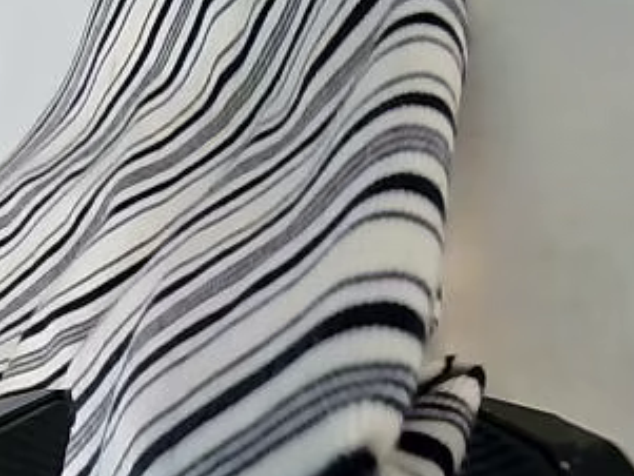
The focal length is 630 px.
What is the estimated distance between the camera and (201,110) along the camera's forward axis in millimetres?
184

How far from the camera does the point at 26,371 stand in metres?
0.182

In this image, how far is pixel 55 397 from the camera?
0.086 metres

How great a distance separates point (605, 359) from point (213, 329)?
68mm

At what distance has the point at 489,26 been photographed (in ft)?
0.436

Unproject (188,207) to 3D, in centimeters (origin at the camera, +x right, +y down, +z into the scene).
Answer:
(-3.2, -0.7, 16.3)

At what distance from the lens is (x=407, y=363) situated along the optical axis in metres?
0.084

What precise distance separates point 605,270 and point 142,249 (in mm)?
113

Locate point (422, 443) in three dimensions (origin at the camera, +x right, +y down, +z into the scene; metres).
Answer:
(0.014, 0.026, 0.080)

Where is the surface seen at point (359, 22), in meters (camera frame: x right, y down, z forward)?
(0.008, -0.044, 0.147)

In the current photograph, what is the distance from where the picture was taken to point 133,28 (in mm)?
232

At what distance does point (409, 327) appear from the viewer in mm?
88

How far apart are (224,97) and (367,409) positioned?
0.389 feet

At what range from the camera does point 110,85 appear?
0.231 metres

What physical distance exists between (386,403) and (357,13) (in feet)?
0.314

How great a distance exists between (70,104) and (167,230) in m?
0.114

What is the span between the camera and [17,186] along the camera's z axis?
249 millimetres
